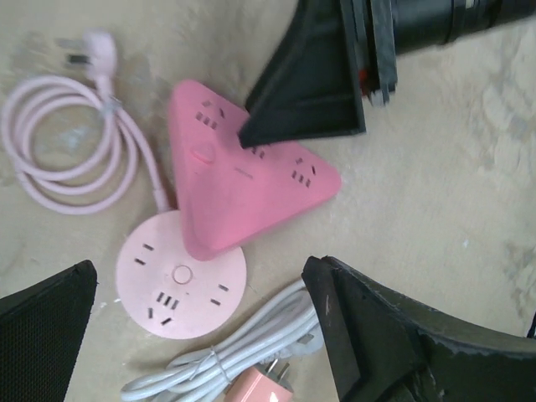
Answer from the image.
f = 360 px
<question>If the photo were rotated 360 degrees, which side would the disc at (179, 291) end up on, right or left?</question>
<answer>Left</answer>
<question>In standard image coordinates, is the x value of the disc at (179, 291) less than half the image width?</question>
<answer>Yes</answer>
